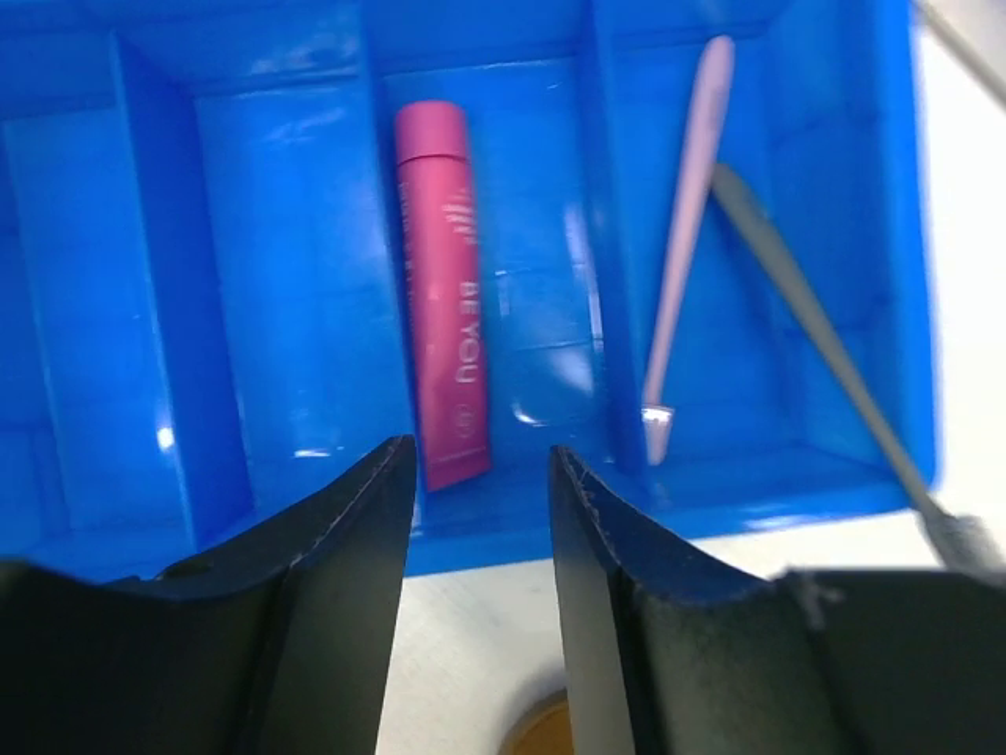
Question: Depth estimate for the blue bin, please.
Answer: 10.7 inches

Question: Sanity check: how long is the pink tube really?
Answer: 5.9 inches

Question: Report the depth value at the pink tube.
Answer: 9.5 inches

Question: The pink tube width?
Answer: 1.1 inches

